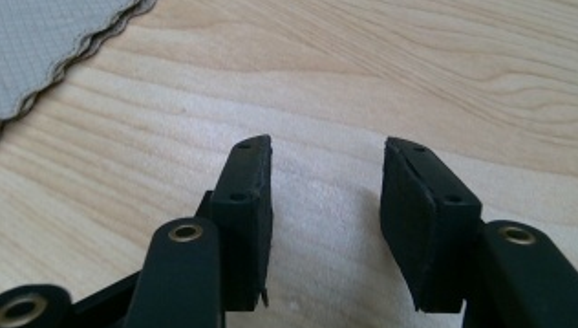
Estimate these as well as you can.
How far is the spot at pixel (x=381, y=149) away from the spot at pixel (x=169, y=246)? Report lengths in cm. 7.5 centimeters
Give the depth of the spot at pixel (x=169, y=246) relative to the camera. Report lengths in cm. 6.6 centimeters
Say how far the spot at pixel (x=160, y=180) is from the spot at pixel (x=313, y=61). Report lengths in cm. 6.5 centimeters
Do you think the spot at pixel (x=160, y=180) or the spot at pixel (x=313, y=61) is closer to the camera? the spot at pixel (x=160, y=180)
How far away from the viewer does the spot at pixel (x=527, y=83) sit? Report lengths in cm. 13.3 centimeters
Which is the more distant of the spot at pixel (x=224, y=235) and the spot at pixel (x=381, y=149)? the spot at pixel (x=381, y=149)
